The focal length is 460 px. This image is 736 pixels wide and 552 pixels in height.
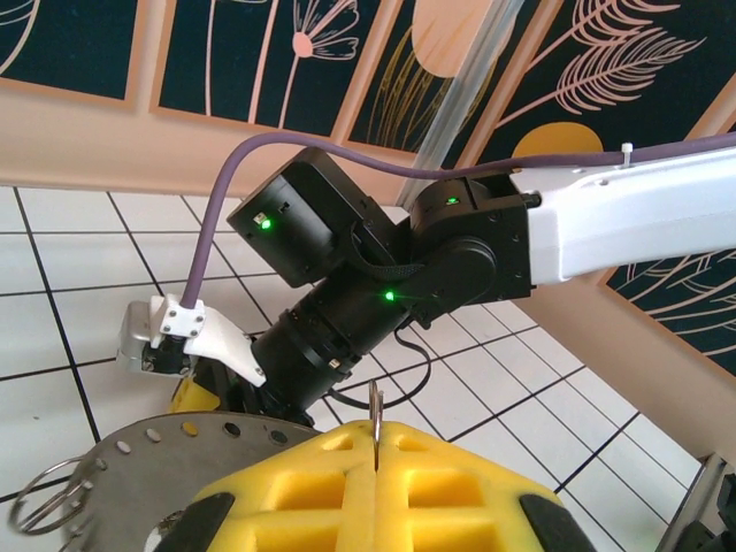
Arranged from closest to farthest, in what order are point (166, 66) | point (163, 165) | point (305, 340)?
1. point (305, 340)
2. point (166, 66)
3. point (163, 165)

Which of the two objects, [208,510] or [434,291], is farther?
[434,291]

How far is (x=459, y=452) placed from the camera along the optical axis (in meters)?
0.076

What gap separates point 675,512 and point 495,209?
1.736ft

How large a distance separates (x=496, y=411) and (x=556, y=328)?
13.99 inches

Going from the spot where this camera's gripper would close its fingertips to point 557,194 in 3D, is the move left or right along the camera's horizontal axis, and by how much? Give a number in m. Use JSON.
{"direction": "right", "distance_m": 0.100}

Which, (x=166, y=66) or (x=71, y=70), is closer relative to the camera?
(x=71, y=70)

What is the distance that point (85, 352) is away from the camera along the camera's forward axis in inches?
15.55

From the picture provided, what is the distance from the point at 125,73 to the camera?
576mm

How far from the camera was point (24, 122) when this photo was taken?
0.544 metres

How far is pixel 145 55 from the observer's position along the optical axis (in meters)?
0.578

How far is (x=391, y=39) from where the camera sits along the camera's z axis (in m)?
0.782

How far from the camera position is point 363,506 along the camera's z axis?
6.2 centimetres

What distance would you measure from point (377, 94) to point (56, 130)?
51.7cm

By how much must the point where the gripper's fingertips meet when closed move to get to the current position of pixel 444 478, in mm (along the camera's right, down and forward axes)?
(11, -2, -22)

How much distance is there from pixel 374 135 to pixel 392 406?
1.921 ft

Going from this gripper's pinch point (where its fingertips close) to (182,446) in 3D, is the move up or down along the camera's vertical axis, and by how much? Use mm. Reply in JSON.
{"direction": "down", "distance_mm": 41}

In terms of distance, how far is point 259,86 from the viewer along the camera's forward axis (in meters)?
0.694

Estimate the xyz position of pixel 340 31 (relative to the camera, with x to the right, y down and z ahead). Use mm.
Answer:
(-39, -392, 718)

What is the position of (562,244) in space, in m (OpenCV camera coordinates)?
(0.107, -0.019, 0.245)

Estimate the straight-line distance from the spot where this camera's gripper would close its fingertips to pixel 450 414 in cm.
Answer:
45.2

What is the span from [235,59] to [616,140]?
2.055 feet

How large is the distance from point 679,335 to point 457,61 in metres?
0.640

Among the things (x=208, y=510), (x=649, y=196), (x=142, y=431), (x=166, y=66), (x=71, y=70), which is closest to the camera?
(x=208, y=510)

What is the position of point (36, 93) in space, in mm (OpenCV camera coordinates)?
(-391, -219, 534)

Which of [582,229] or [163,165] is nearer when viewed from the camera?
[582,229]

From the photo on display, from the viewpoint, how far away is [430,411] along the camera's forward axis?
51.1 cm
